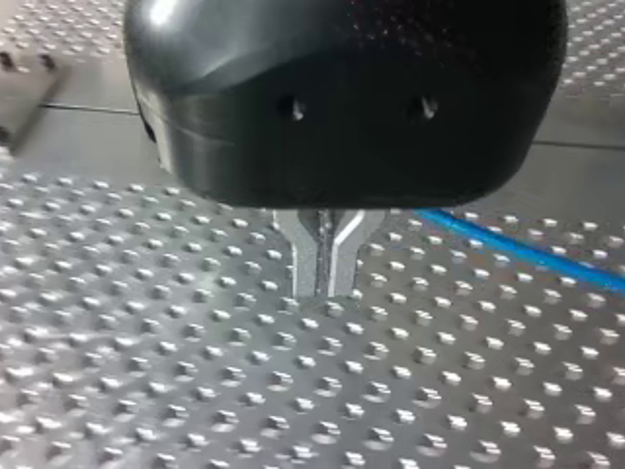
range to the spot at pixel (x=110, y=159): 33.8cm
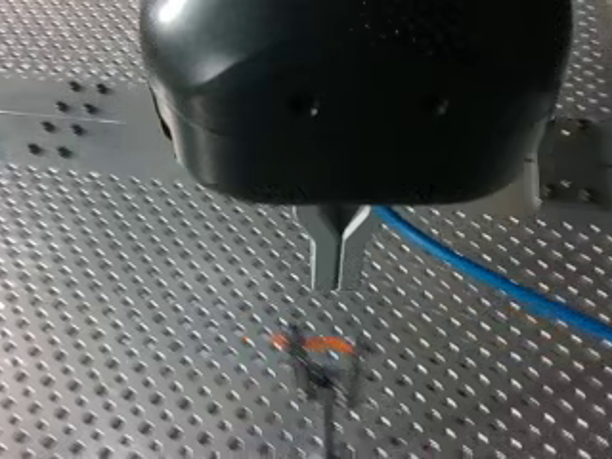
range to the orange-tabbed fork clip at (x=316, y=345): 40.5cm
